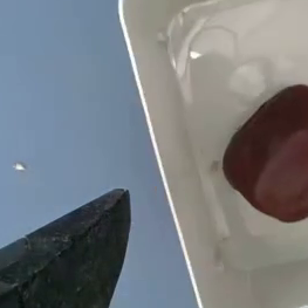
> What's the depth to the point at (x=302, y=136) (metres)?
0.178 metres
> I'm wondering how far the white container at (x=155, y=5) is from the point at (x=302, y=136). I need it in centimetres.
10.2 centimetres
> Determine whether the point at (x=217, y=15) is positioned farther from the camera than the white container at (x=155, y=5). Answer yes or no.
yes
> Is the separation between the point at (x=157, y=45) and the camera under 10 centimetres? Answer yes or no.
no
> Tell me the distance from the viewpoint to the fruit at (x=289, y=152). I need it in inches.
7.2 inches
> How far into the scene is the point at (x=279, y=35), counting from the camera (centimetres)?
22.5 centimetres
